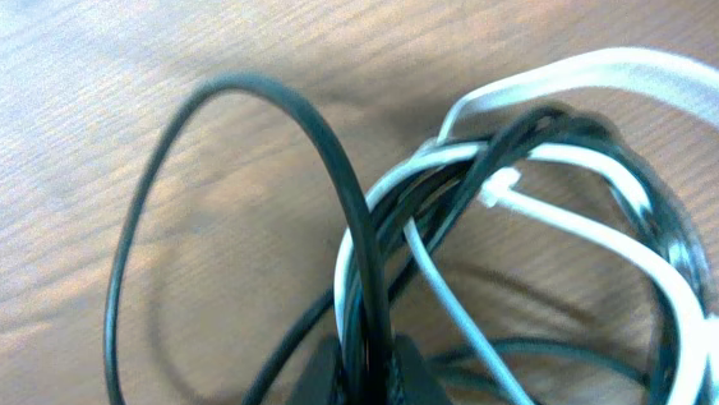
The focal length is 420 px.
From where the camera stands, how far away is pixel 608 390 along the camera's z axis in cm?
14.1

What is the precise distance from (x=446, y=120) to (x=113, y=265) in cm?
17.9

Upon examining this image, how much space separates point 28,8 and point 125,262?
22.5cm

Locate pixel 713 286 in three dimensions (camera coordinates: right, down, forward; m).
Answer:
(0.126, 0.030, 0.143)

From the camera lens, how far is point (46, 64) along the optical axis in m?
0.28

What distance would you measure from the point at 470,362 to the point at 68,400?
0.19 m

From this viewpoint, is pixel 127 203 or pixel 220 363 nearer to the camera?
pixel 220 363

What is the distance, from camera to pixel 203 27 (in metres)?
0.25

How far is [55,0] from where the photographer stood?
11.65 inches

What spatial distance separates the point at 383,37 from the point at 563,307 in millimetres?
152

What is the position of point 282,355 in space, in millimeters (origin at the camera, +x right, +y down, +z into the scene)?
(-32, 64, 171)

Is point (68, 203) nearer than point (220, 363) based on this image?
No

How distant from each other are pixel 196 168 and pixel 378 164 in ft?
0.32

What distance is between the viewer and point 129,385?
7.38 inches

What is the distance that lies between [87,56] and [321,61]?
6.41 inches

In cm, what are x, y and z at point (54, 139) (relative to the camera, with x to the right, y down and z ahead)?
(-18.3, -3.8, 25.1)

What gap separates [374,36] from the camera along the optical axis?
215 millimetres

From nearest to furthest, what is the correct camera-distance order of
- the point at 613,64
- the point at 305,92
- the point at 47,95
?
the point at 613,64 < the point at 305,92 < the point at 47,95

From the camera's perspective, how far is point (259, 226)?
0.20 meters

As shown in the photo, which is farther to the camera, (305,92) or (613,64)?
(305,92)

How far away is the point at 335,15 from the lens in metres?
0.23

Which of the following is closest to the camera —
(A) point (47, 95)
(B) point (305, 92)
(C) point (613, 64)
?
(C) point (613, 64)

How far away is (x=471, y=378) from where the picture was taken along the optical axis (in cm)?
15.1
